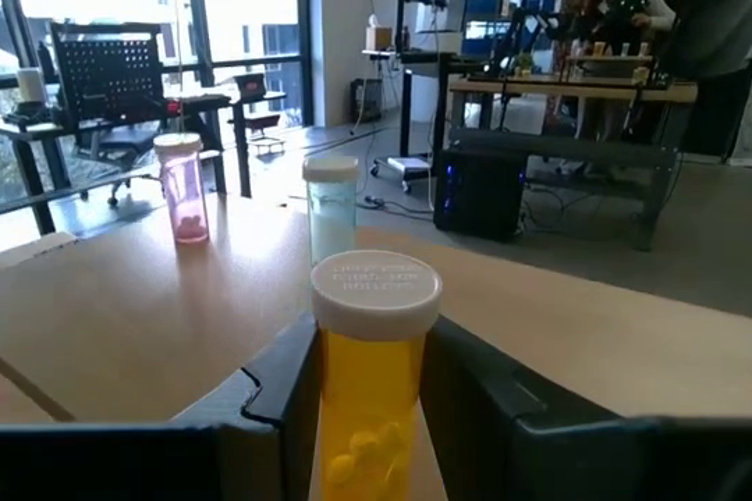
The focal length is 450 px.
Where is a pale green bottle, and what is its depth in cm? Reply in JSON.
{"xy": [330, 206], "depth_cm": 20.7}
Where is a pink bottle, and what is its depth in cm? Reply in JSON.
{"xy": [184, 188], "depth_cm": 27.1}
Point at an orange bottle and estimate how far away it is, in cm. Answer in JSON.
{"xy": [372, 376], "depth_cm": 8.6}
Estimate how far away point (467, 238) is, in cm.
265.5
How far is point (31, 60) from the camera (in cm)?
310.6
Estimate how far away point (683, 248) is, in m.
2.499
